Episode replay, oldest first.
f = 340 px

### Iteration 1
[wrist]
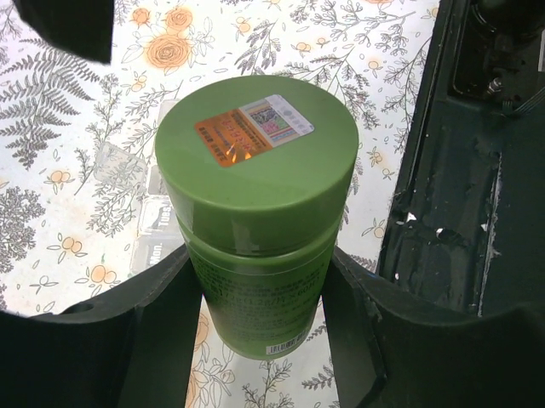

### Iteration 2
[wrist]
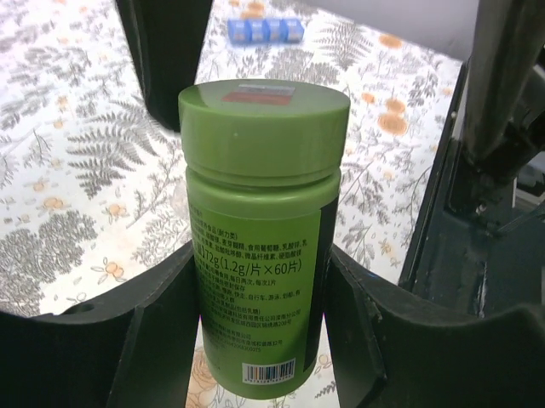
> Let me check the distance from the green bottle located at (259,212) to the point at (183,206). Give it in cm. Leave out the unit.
26
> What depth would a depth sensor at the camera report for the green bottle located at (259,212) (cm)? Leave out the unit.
9
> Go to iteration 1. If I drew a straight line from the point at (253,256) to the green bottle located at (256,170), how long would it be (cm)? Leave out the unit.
2
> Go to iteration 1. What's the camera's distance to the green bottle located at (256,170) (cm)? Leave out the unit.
7
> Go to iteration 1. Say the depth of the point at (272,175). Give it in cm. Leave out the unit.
7
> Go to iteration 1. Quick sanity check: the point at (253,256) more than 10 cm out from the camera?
No
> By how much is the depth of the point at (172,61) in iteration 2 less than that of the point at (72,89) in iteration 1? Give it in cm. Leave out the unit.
21
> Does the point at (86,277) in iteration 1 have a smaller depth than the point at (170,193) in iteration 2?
Yes
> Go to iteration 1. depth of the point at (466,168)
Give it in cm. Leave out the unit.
27
